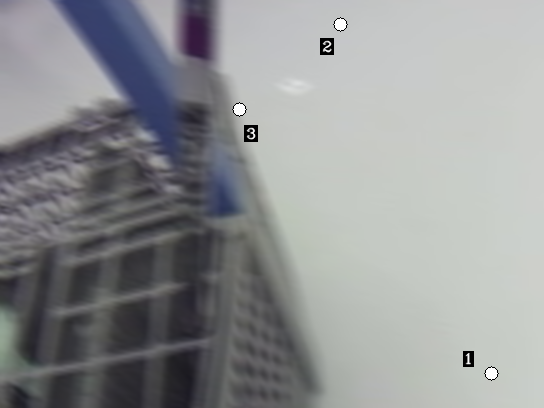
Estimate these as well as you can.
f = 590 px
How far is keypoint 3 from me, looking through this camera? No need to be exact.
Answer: Estimated at 43 centimeters.
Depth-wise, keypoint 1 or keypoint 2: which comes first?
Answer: It looks like keypoint 1 is nearer.
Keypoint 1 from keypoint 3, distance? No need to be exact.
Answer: roughly 27 centimeters
